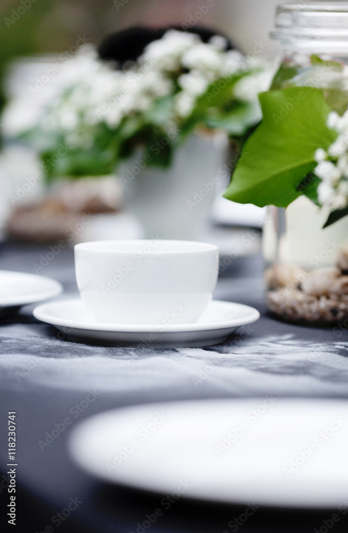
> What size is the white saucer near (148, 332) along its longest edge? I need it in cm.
15.2 cm
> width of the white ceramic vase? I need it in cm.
12.0 cm
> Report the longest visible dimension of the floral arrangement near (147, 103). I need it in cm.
26.2 cm
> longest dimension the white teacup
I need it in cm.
9.7 cm
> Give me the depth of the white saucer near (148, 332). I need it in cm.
71.1 cm
